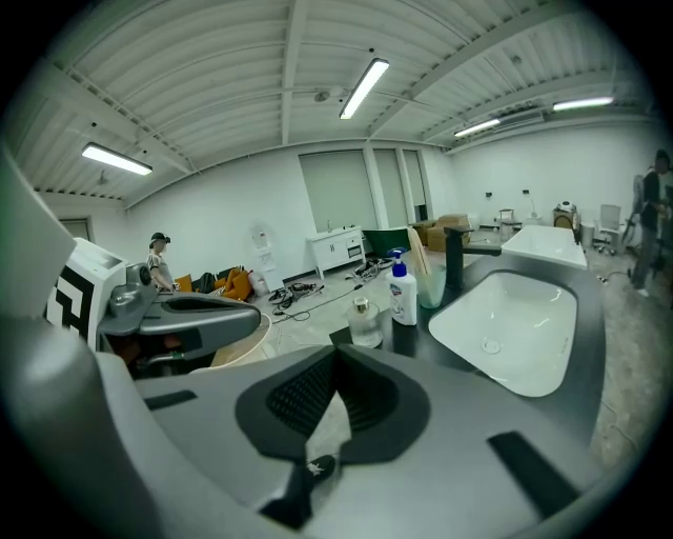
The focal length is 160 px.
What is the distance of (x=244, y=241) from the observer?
2653 mm

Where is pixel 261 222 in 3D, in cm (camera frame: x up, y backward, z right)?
(80.3, -269.4, -139.0)

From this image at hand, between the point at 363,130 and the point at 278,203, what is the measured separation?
2.40 meters

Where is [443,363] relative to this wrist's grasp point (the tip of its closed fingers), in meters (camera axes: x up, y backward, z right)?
(-0.104, -0.099, 0.178)

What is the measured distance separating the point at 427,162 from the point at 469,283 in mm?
4616

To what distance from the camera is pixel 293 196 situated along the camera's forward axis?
2801 mm

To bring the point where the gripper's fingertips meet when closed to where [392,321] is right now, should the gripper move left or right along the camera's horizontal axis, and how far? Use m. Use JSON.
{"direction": "right", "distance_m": 0.133}

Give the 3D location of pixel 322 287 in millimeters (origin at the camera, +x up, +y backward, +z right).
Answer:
(-330, -2439, -234)

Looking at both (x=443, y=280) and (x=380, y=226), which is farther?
(x=380, y=226)

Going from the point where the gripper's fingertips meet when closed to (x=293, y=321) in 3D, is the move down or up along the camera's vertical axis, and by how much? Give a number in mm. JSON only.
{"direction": "down", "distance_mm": 576}

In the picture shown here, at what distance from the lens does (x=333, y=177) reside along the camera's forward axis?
306.6 centimetres

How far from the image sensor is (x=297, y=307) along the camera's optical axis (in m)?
2.01

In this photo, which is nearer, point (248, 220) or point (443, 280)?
point (443, 280)

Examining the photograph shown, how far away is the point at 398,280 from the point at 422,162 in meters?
4.70

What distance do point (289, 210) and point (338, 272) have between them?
4.841ft

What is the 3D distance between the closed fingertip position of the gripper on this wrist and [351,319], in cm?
18.3

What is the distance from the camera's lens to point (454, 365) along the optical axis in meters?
0.19

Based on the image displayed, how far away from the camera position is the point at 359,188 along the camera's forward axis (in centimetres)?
328.6

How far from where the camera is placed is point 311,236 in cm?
300.0

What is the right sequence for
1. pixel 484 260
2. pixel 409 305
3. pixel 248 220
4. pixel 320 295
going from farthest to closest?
pixel 248 220 → pixel 320 295 → pixel 484 260 → pixel 409 305

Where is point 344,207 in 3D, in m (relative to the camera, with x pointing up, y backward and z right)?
(1.243, -3.252, 0.147)

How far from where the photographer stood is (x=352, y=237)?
113.91 inches

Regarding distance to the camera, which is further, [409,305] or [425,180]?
[425,180]

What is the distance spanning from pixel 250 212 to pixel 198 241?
114.7 centimetres

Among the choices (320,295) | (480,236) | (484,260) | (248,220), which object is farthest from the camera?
(480,236)

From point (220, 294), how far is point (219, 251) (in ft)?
2.88

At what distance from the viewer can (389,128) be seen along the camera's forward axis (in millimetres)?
2726
